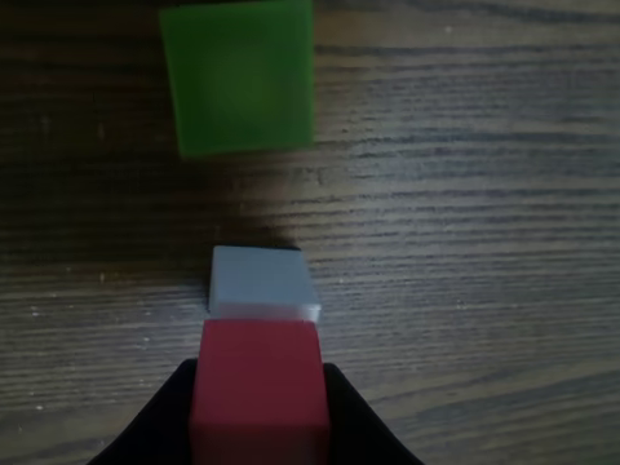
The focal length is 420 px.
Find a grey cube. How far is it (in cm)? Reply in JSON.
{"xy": [262, 280], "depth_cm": 10.7}
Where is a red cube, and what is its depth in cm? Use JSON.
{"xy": [258, 385], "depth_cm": 8.1}
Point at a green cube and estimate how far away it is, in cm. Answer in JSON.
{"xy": [240, 75], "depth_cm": 7.3}
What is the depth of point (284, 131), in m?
0.08
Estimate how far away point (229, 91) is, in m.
0.07
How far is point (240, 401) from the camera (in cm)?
7.8
